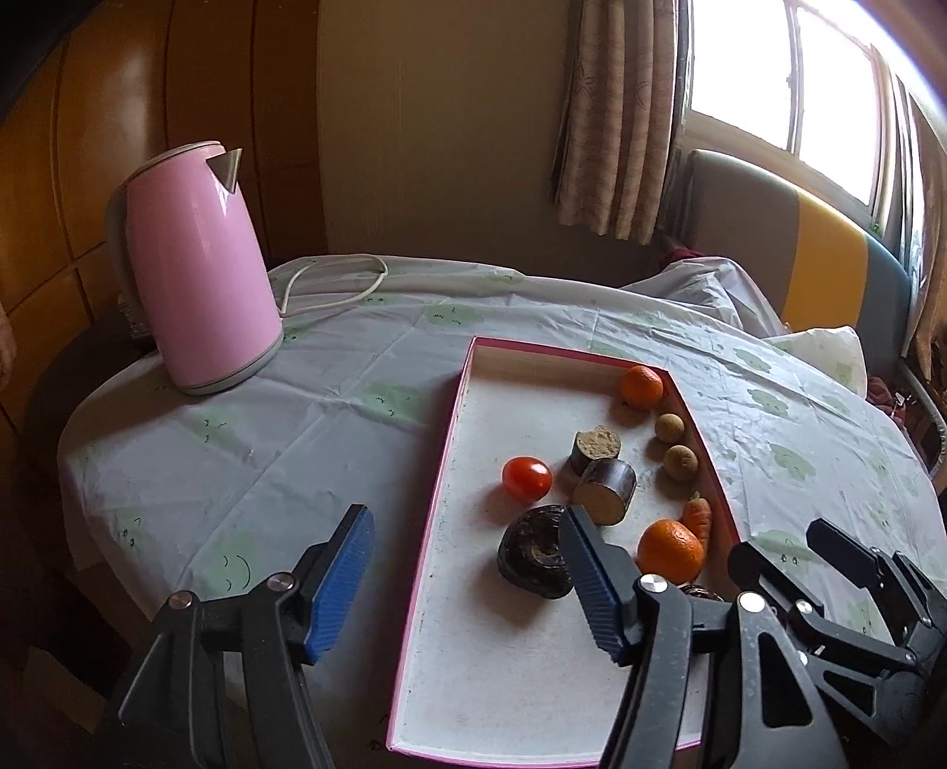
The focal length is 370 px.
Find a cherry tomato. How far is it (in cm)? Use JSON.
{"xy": [527, 479], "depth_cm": 20.8}
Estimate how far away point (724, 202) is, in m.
0.724
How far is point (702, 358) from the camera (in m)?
0.375
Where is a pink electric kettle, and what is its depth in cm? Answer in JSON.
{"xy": [179, 228], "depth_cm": 20.2}
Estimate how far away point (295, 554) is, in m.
0.187
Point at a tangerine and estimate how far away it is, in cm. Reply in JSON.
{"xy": [669, 548], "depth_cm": 16.5}
